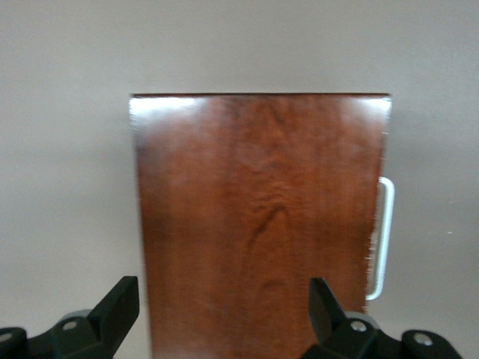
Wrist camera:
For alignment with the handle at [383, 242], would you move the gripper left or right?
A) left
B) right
B
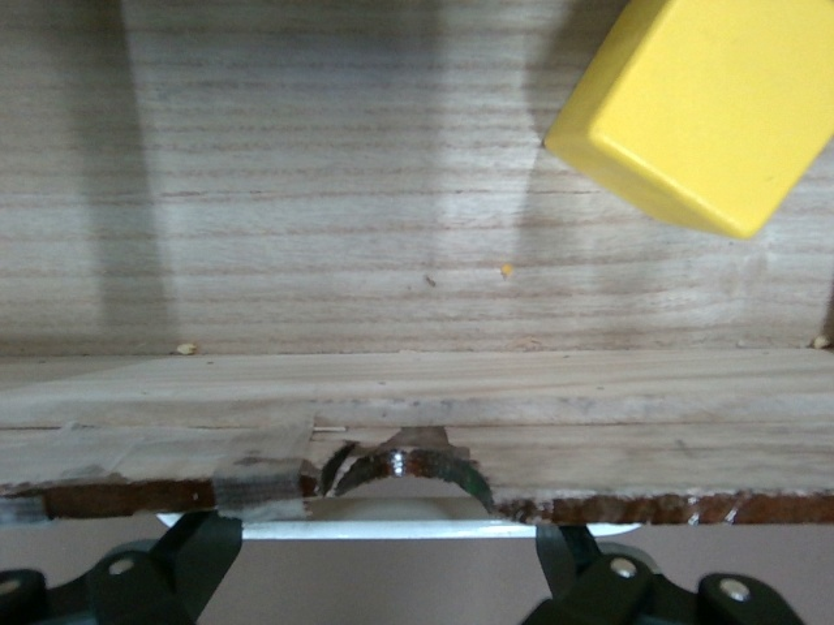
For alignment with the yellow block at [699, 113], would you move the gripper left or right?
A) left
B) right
B
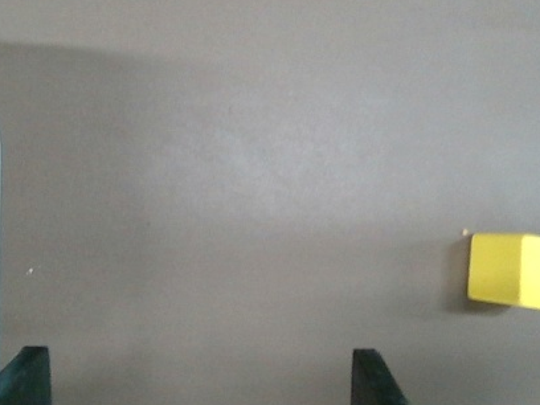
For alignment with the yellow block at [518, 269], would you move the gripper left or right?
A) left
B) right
B
